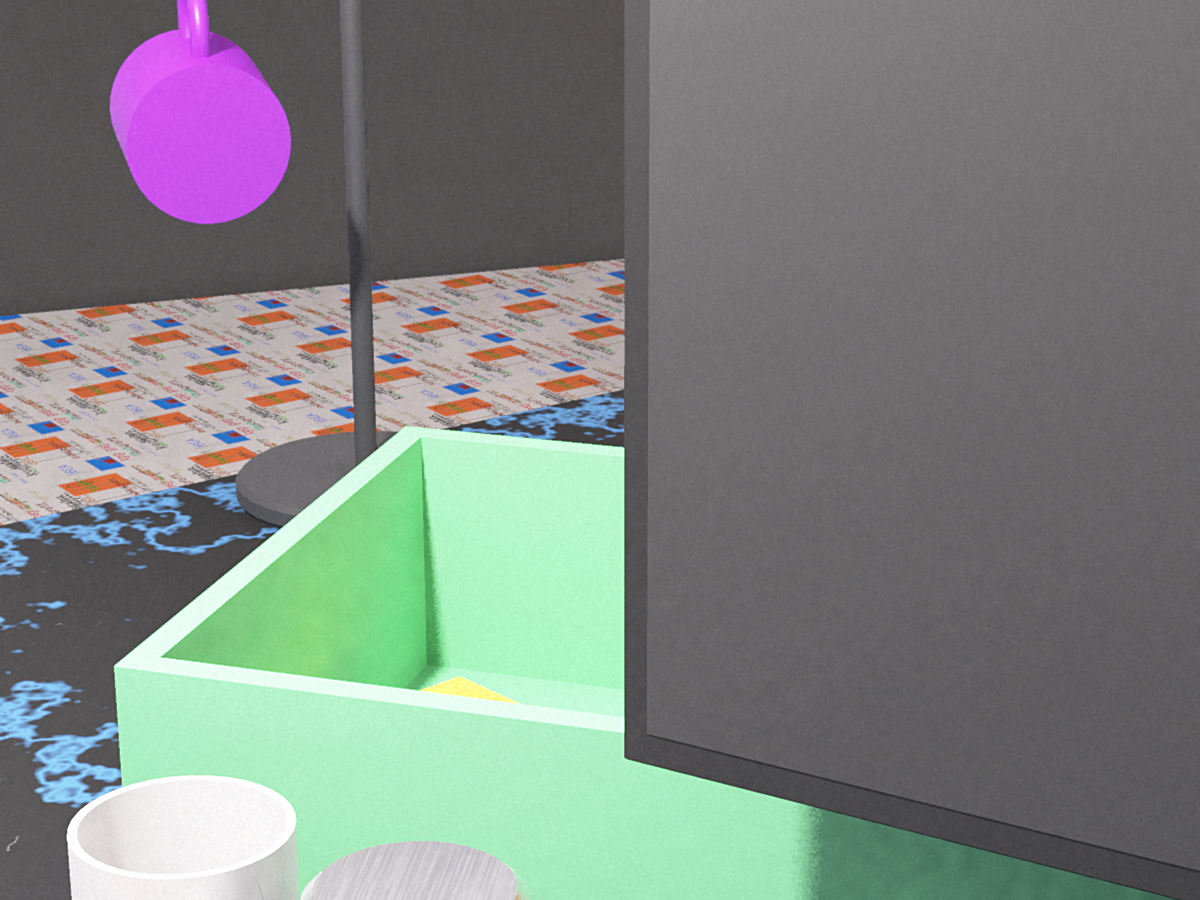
What is the true 3D distance from the point at (1035, 54) to the point at (499, 830)?

14.7 inches

What is the true 3D distance from the point at (50, 619) to the point at (110, 702)?

4.5 inches

What is the true 3D distance from the point at (251, 506) to the point at (834, 397)?

29.2 inches

The point at (834, 397) is it farther from camera than the point at (499, 830)? Yes or no?

no

How far does the camera sit from the point at (251, 506)?

58.5 inches

Estimate how far from the lens the point at (110, 702) is.

49.3 inches

How far back from the lens is the point at (50, 619)?

53.1 inches

